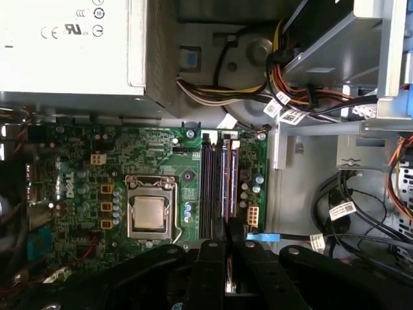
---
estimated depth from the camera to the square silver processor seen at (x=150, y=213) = 26 cm
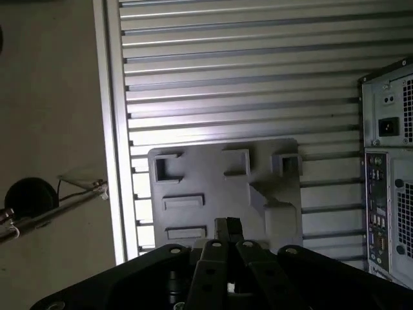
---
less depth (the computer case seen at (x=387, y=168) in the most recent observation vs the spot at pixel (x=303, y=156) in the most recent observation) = the computer case seen at (x=387, y=168) in the most recent observation
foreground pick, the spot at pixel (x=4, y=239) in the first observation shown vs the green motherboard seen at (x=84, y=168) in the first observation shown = the spot at pixel (x=4, y=239) in the first observation shown
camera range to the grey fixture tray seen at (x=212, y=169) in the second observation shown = 37 cm
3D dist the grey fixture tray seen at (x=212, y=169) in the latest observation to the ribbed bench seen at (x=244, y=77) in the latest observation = 14 cm
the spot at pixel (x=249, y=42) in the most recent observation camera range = 36 cm
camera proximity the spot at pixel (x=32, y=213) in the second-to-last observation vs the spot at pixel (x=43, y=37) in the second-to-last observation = the spot at pixel (x=43, y=37) in the second-to-last observation
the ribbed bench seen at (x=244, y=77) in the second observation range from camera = 37 cm
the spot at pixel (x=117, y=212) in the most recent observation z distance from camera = 38 cm
